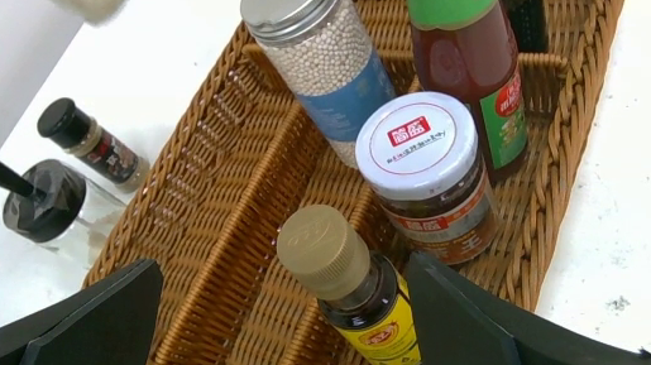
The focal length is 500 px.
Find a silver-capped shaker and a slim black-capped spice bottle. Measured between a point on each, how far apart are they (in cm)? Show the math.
Silver-capped shaker: pixel (321, 52), depth: about 27.7 cm
Slim black-capped spice bottle: pixel (89, 139), depth: about 44.3 cm
Difference across the image: about 20.2 cm
Depth difference = 44.3 - 27.7 = 16.6 cm
Straight-line distance = sqrt(difference across the image^2 + depth difference^2) = sqrt(20.2^2 + 16.6^2) = 26.1 cm
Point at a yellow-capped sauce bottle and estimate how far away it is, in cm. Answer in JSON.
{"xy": [455, 9], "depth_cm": 22.4}
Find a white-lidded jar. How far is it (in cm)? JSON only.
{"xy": [430, 174], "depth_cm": 23.6}
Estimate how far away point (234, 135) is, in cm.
44.7
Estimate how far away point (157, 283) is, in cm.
14.7
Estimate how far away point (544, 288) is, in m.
0.29
